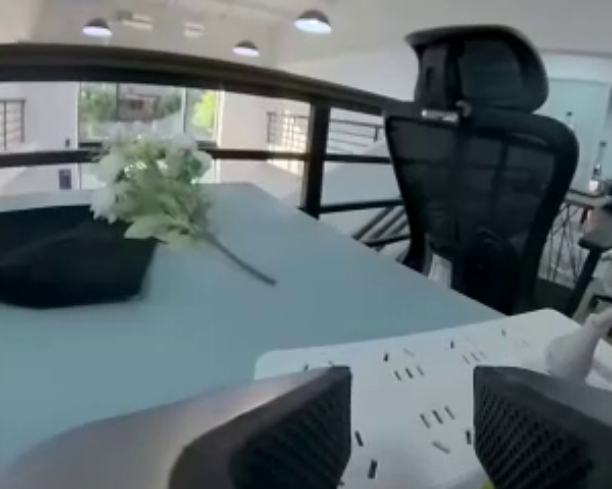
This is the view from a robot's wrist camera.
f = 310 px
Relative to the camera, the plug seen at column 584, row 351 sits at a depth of 11 cm.
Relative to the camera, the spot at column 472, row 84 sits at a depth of 49 cm.
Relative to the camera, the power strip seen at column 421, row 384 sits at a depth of 14 cm.
